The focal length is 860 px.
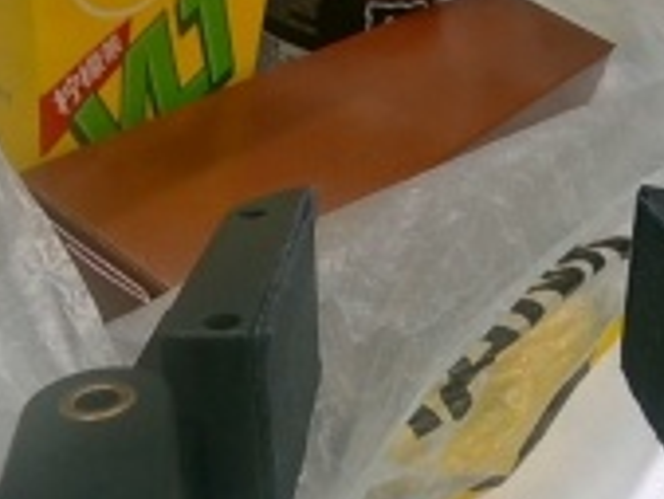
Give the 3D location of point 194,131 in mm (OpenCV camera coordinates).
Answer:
(-28, -24, 182)

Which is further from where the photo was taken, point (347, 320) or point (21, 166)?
point (21, 166)

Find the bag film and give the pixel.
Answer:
(453,265)

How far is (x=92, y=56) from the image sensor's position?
16.6 cm

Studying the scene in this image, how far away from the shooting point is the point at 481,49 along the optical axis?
24.1cm

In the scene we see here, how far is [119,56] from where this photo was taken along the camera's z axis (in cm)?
17.2

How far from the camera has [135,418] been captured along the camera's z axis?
0.243 feet

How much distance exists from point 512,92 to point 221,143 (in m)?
0.086

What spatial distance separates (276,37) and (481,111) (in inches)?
2.94

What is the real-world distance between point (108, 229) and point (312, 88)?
7.0cm

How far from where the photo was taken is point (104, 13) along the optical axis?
0.163m

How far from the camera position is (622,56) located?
275 mm

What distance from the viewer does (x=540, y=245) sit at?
180 mm

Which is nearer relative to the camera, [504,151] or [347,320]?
[347,320]

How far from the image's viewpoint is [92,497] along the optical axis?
0.065 meters

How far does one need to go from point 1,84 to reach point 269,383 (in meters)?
0.103

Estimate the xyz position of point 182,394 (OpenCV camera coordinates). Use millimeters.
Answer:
(-14, 14, 82)
